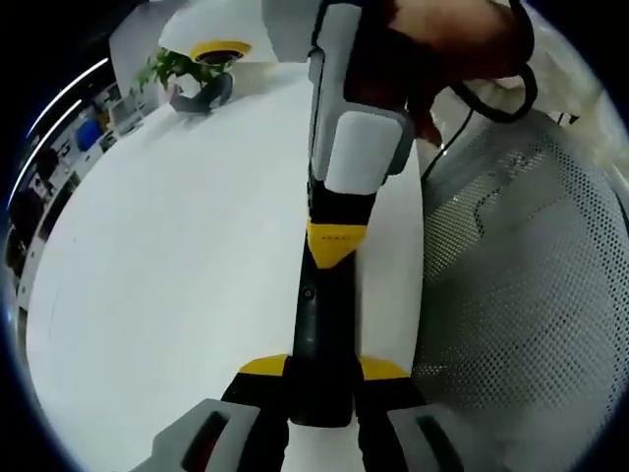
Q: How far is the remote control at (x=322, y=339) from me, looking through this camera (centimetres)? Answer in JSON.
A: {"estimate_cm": 12.3}
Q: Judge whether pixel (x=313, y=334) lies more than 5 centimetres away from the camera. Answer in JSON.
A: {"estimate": true}
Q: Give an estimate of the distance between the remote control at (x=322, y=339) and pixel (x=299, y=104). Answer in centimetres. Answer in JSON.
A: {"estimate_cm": 40.7}
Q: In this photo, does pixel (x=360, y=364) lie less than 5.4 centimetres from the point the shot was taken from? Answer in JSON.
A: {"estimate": false}
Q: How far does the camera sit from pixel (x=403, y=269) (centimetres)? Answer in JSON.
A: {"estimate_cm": 15.9}
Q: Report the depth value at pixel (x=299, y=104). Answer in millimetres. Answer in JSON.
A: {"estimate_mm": 336}
